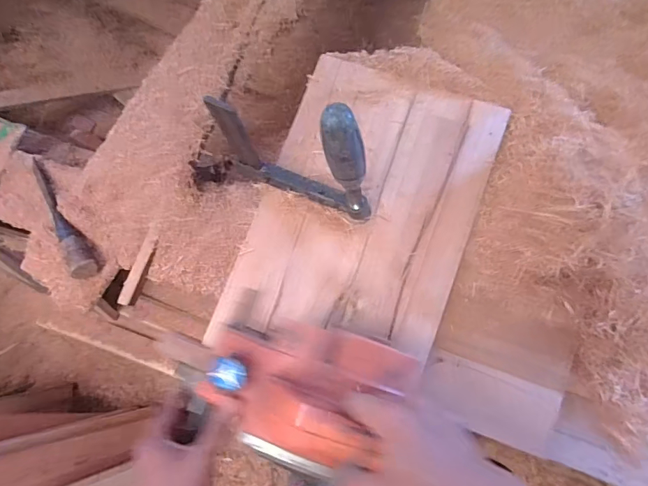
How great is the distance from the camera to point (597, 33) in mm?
605

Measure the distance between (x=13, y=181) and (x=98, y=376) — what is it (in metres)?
0.857

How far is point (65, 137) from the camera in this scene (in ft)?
4.028

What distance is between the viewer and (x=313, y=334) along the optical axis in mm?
404

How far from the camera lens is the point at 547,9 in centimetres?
61.4

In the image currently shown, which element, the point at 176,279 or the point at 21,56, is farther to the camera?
the point at 21,56

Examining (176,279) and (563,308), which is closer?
(563,308)

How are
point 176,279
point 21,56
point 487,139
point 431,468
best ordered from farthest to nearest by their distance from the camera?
point 21,56
point 176,279
point 487,139
point 431,468

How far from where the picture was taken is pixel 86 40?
1.291m

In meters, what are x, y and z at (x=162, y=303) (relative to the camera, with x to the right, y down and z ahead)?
(-0.534, 0.199, 1.448)

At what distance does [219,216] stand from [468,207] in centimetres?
38.3

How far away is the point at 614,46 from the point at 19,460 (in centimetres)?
134.4

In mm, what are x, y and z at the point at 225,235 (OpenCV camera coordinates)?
(-155, -12, 693)

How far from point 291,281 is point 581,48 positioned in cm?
50.7

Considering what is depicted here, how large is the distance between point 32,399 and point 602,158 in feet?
5.086

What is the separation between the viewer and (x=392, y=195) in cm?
52.2

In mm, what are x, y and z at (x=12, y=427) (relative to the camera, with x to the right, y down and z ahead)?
(-761, 451, 1071)

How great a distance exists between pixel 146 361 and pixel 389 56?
4.078 feet

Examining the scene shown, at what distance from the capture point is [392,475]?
1.066 feet

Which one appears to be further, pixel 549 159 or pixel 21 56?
pixel 21 56

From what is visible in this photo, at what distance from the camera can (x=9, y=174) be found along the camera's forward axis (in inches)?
31.39

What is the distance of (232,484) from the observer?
1323 mm

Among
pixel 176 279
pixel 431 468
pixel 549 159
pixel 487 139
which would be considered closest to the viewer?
pixel 431 468
